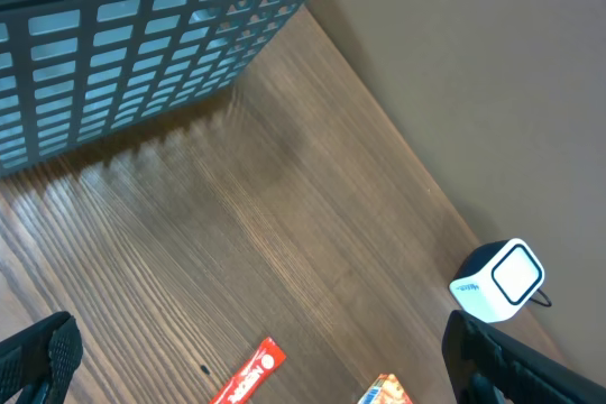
The gripper tips — how far from the red packet near column 267, row 358? No need to be exact. -> ~35 cm
